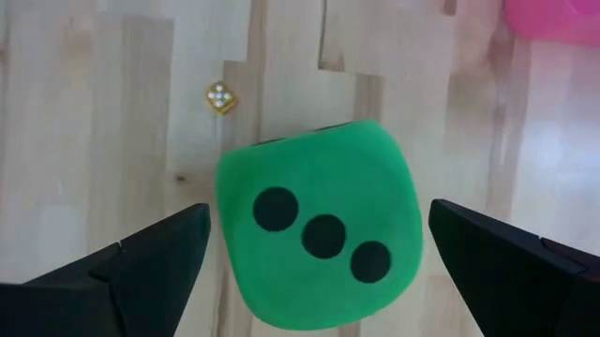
Which side of the tiny yellow die at (x=221, y=99), right or left from the camera's view, can a gripper come in from sideways with no risk of bumping the green die at (x=317, y=197)? Left
If a detector's box for the green die at (x=317, y=197) landed squarely on the tiny yellow die at (x=221, y=99), is the box displaced to the right or left of where it belongs? Left
Moving the tiny yellow die at (x=221, y=99) and the green die at (x=317, y=197) only sideways so that one eclipses the other as seen from the camera, which does the eclipsing, the green die at (x=317, y=197) or the tiny yellow die at (x=221, y=99)? The green die
